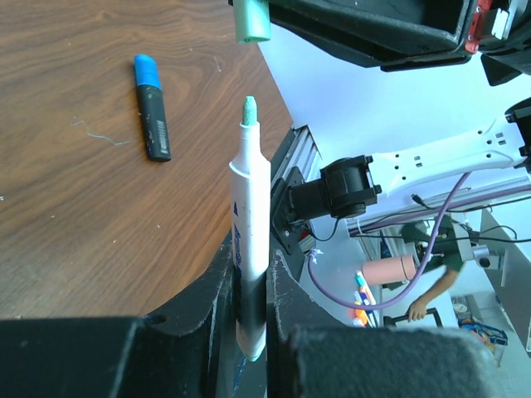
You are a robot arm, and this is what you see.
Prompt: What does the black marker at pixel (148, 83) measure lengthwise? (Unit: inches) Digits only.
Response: 4.2

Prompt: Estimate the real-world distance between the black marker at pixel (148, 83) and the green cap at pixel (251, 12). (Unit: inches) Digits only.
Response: 9.3

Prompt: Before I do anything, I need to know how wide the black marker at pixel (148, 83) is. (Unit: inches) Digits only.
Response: 0.9

